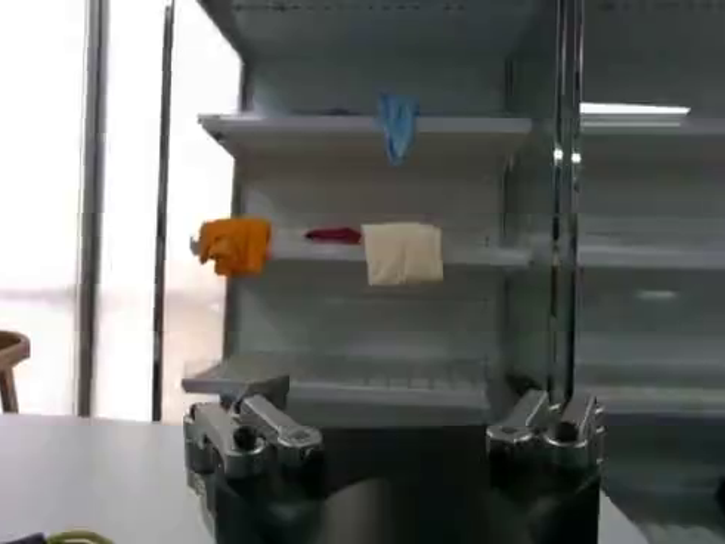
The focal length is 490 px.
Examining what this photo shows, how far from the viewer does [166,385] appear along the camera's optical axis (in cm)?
123.0

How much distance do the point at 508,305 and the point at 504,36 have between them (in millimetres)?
824

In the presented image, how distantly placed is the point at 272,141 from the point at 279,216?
0.316m

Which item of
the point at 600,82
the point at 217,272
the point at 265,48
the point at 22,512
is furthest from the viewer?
the point at 265,48

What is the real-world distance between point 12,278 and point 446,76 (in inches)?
75.59

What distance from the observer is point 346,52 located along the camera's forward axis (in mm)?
1671

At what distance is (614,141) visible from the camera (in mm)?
1251

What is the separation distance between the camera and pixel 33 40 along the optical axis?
6.735 feet

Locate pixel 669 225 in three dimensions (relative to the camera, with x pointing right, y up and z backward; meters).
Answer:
(0.963, 0.146, -1.496)

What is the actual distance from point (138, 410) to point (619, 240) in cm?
187.7

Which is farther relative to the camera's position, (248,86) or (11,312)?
(11,312)

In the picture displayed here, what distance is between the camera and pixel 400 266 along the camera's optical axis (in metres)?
1.240

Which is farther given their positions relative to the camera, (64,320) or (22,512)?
(64,320)

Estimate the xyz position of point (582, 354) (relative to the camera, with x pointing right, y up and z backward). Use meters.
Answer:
(0.690, -0.256, -1.502)

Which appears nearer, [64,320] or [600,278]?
[600,278]

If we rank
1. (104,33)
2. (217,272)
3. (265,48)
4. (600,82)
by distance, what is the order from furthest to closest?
(104,33)
(265,48)
(600,82)
(217,272)

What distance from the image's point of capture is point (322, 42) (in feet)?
5.295

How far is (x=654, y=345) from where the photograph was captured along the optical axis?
1503mm

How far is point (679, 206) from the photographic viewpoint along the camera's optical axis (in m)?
1.491

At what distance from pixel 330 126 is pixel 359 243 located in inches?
12.56

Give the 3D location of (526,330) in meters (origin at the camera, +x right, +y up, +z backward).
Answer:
(0.447, -0.159, -1.316)

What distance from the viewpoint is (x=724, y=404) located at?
1.166 metres

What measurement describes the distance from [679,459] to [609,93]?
3.705 feet
